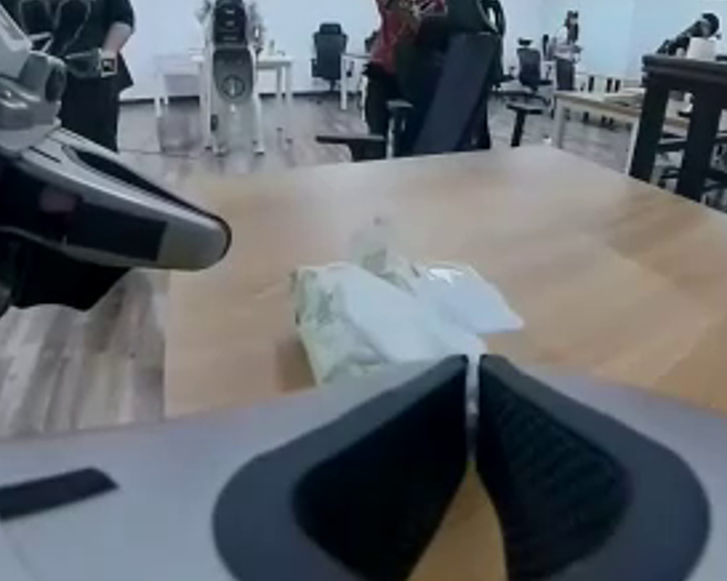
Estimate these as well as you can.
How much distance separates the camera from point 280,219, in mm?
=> approx. 552 mm
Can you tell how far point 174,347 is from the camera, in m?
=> approx. 0.348 m
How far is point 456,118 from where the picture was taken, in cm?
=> approx. 96.6 cm
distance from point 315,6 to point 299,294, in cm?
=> approx. 595.9 cm
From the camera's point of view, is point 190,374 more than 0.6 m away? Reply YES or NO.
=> NO
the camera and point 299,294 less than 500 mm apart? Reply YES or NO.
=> YES
